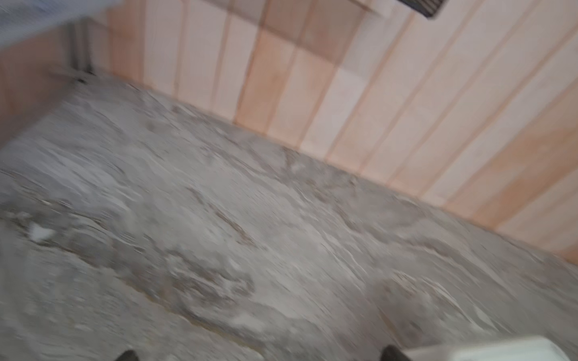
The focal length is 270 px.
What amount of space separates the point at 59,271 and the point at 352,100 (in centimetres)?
48.9

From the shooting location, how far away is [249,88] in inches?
20.23

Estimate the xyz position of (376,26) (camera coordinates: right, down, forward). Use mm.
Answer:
(132, -219, 462)

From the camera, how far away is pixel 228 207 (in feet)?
1.209

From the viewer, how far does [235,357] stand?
0.798 feet

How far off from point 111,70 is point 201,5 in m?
0.213

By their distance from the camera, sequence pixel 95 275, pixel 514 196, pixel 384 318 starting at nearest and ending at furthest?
1. pixel 95 275
2. pixel 384 318
3. pixel 514 196

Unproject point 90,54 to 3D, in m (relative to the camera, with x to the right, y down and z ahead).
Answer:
(-0.366, -0.216, 0.484)

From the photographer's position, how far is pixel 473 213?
646 mm

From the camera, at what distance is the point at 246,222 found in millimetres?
364

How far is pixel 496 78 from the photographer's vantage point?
497 mm

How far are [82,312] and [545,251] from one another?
2.925 ft

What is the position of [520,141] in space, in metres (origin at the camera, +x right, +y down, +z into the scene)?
(0.418, -0.062, 0.553)

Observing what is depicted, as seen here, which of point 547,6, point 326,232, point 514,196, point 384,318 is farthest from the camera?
point 514,196

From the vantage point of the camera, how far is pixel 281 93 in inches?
20.37

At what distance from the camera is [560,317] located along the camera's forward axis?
0.511 meters

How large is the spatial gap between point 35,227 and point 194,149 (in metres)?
0.224

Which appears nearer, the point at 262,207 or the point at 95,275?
the point at 95,275

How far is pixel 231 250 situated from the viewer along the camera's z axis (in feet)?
1.058

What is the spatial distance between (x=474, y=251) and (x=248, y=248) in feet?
1.488

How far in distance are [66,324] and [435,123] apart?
23.78 inches

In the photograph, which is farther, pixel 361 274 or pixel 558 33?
pixel 558 33

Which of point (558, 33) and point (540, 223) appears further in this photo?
point (540, 223)
